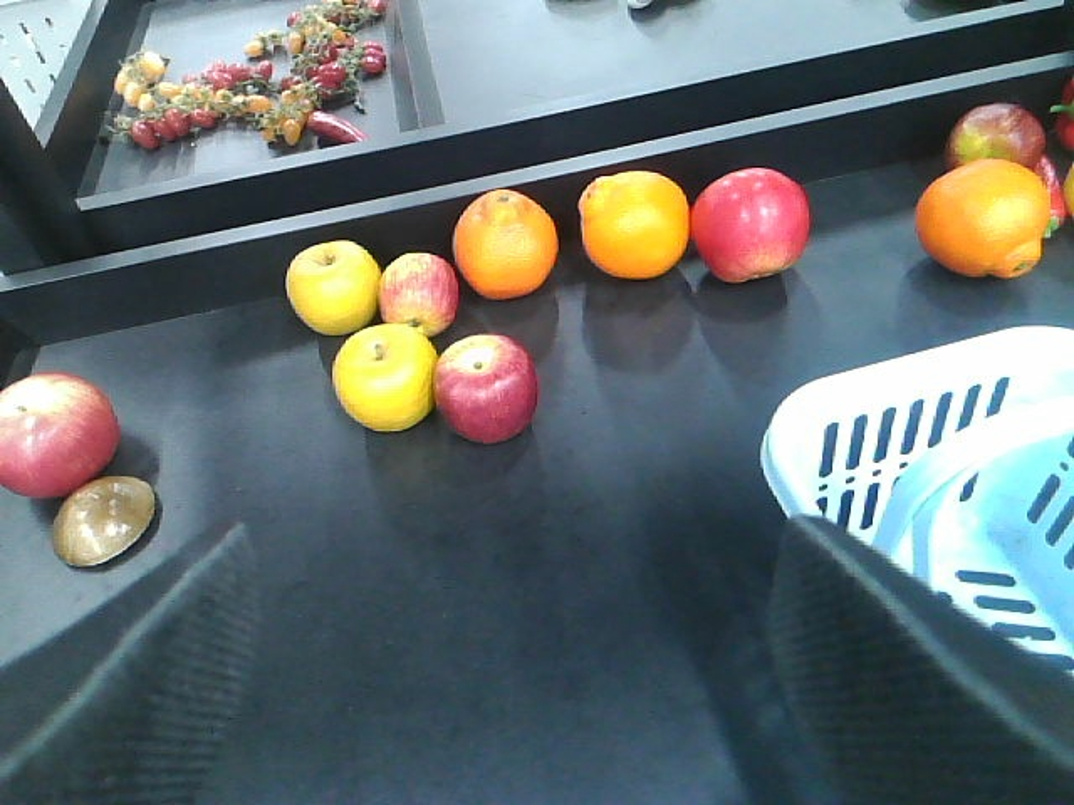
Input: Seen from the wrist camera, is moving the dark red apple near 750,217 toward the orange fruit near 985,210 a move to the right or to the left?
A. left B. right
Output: B.
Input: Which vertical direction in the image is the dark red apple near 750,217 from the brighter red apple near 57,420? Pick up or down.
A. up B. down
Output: A.
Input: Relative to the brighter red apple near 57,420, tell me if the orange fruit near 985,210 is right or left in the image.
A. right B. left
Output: A.
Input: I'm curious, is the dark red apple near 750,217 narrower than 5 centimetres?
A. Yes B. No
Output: B.
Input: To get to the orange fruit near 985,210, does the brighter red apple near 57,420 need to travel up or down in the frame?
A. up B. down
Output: A.
